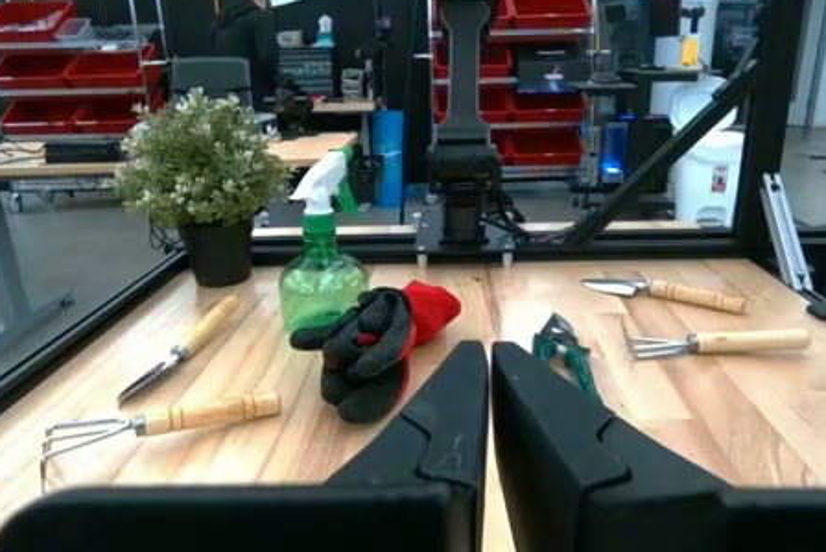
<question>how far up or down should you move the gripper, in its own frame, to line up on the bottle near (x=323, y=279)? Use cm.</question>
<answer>down by 13</answer>
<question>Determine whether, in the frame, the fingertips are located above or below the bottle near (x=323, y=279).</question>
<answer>below</answer>
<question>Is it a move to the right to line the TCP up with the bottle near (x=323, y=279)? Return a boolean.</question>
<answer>false</answer>
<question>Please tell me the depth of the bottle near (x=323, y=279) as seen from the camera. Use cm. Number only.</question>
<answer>52</answer>
